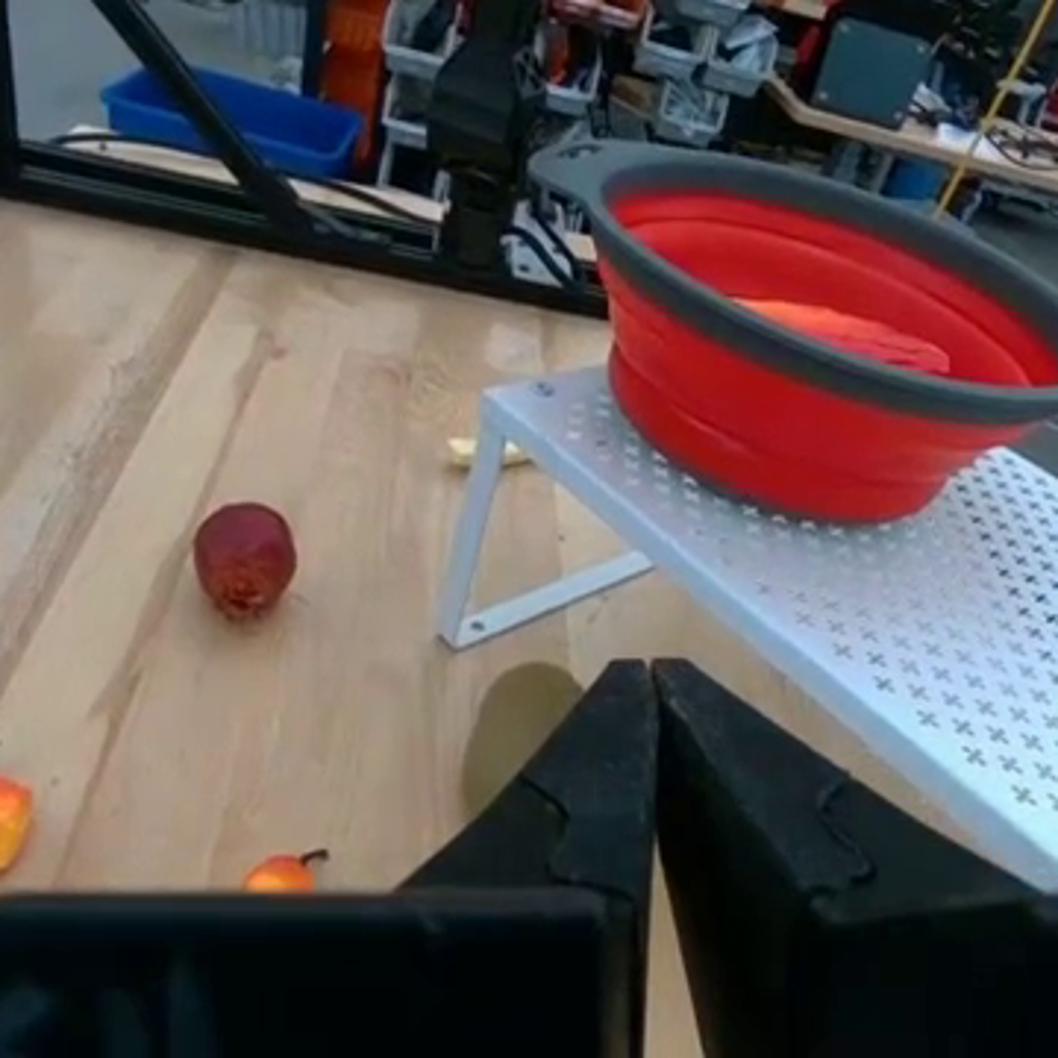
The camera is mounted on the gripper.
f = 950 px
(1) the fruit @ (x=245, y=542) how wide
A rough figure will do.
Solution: 42 millimeters
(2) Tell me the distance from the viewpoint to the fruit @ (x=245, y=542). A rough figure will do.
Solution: 416 millimeters
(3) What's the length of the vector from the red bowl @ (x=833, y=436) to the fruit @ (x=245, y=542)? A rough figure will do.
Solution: 254 millimeters
